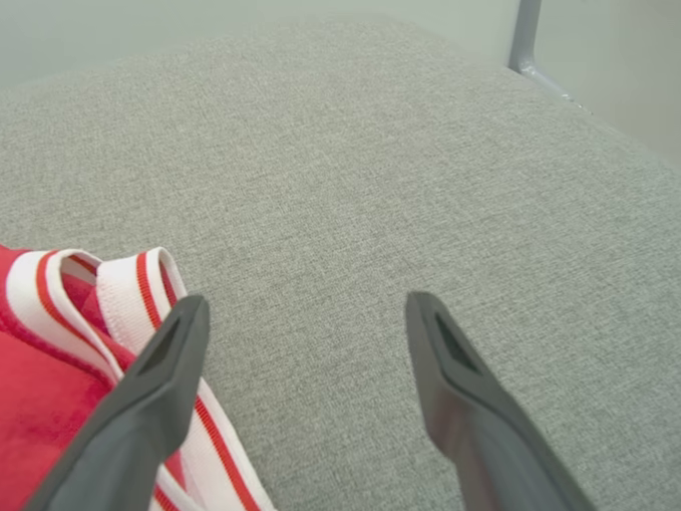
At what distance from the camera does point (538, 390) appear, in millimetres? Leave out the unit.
182
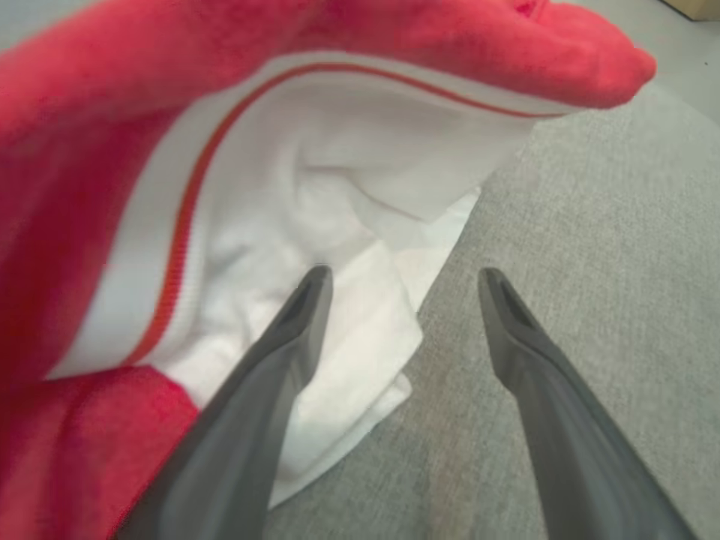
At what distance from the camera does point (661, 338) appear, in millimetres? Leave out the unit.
137
